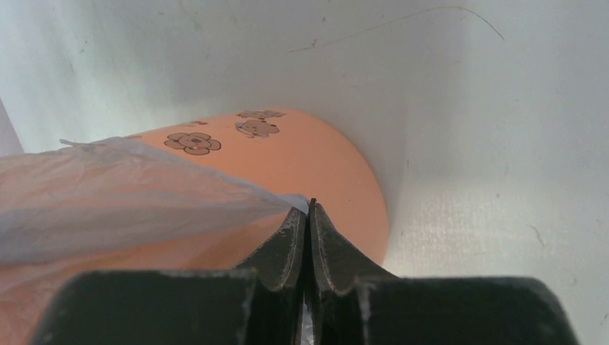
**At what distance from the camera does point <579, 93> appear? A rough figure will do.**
198 millimetres.

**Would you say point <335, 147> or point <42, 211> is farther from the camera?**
Point <335, 147>.

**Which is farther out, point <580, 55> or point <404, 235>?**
Point <404, 235>.

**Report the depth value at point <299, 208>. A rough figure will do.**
133 millimetres.

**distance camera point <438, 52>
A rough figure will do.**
231 millimetres.

